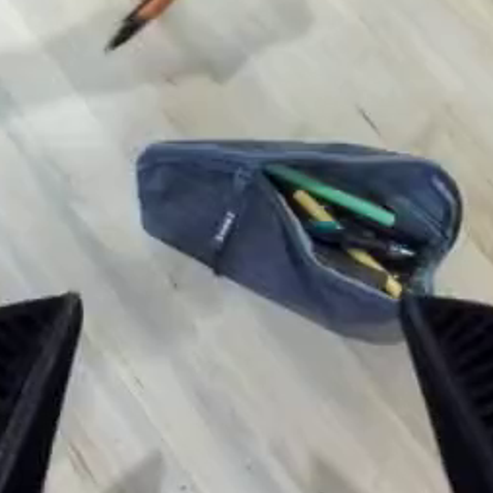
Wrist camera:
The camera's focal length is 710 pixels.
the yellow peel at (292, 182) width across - Not visible
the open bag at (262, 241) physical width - 4.6 in
